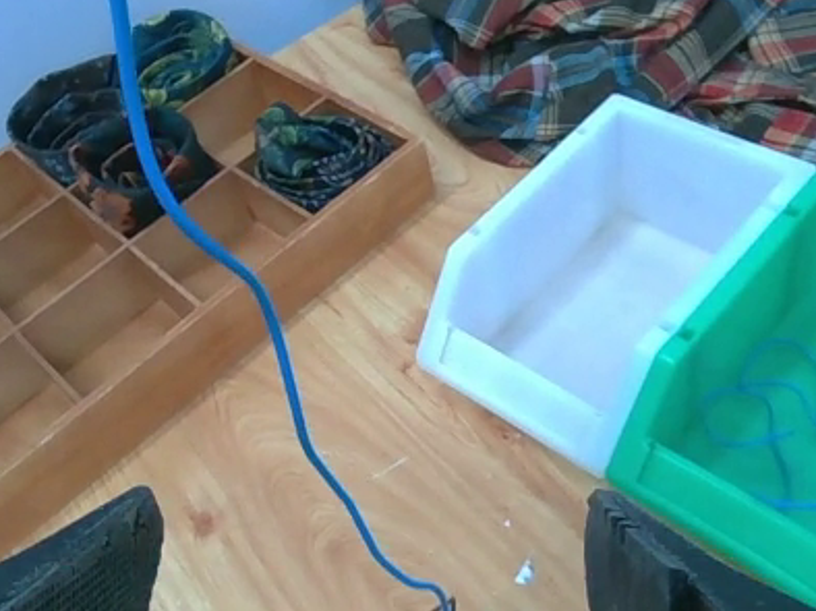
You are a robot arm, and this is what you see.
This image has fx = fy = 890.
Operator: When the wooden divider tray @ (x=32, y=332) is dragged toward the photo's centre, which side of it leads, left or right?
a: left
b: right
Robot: b
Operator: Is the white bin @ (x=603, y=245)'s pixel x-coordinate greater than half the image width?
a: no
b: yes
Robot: b
